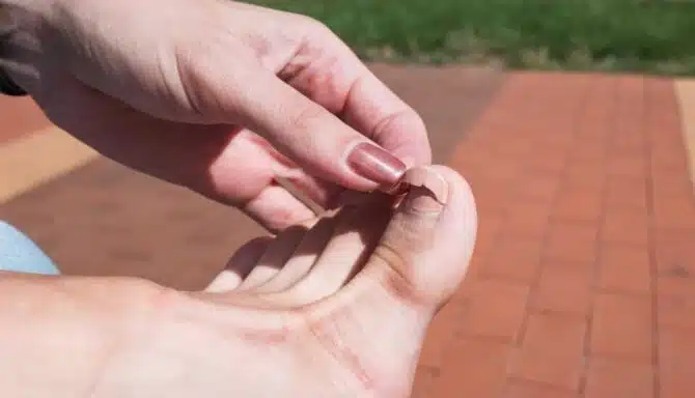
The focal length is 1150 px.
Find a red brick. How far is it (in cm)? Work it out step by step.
Position in the image: (552, 350)
Edge pixels: (538, 380), (566, 317)
Span in the image = √((566 - 538)² + (380 - 317)²) = 69 px
Real span ≈ 9.5 cm
Depth = focal length × real span / span in the image = 1150 × 9.5 / 69 = 158.3 cm
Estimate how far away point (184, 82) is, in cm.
114.5
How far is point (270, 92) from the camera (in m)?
1.084
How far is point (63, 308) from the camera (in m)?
0.912
